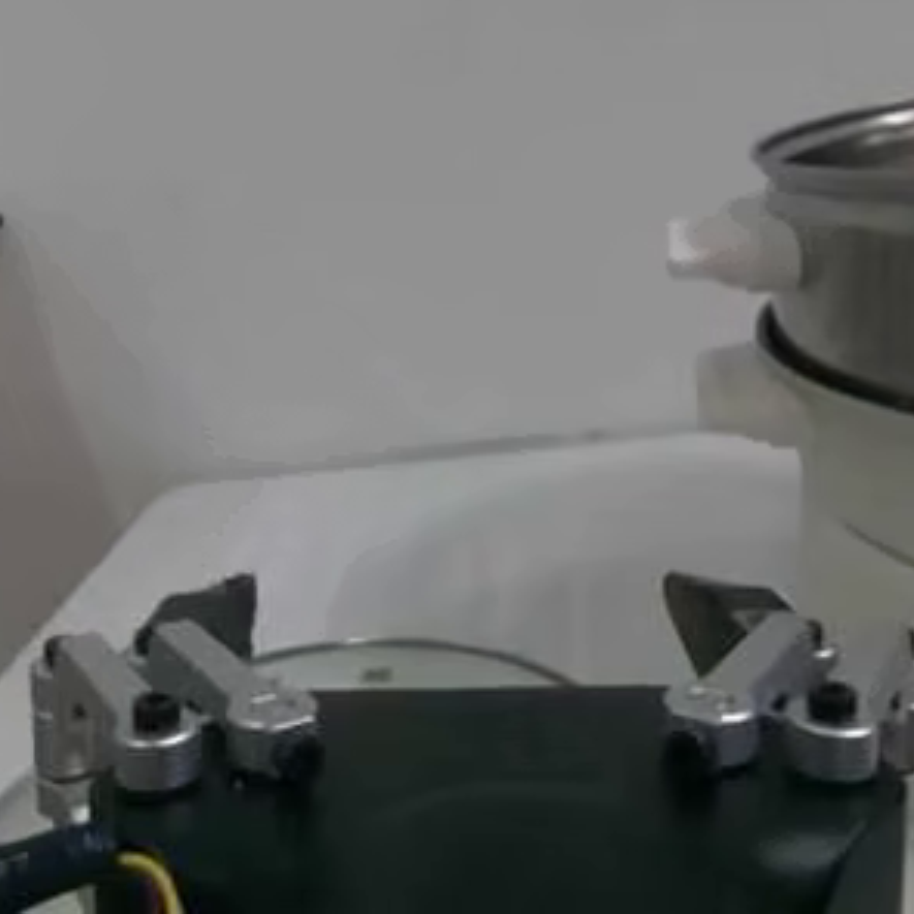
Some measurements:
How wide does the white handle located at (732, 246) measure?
Looks like 47 mm.
